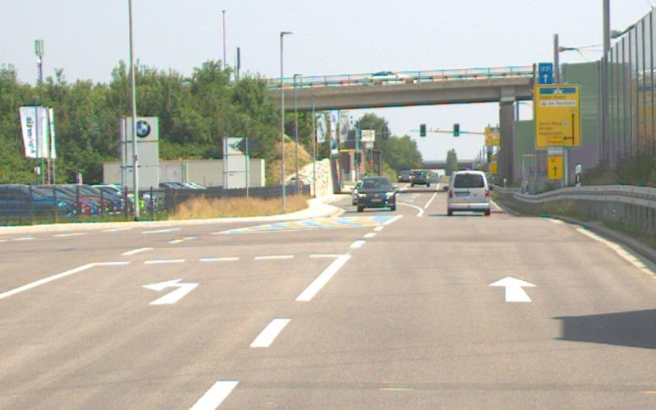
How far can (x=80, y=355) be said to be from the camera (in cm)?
2070

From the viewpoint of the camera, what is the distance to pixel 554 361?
64.7ft

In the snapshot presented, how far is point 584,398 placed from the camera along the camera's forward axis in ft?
56.3

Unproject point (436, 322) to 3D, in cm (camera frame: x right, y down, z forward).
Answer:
(92, 99, 2384)

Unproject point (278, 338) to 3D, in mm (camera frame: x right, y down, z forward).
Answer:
(-378, 1024, 21695)

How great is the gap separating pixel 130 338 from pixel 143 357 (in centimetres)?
198

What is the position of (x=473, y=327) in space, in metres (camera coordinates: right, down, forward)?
(1.20, 1.00, 23.26)

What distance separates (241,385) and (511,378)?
6.35ft

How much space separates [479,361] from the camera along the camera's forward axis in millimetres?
19631

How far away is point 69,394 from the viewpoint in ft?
57.5

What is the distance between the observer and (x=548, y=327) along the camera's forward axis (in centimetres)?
2323

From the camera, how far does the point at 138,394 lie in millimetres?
17424

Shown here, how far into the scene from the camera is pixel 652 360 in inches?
797

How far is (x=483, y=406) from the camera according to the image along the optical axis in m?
16.7
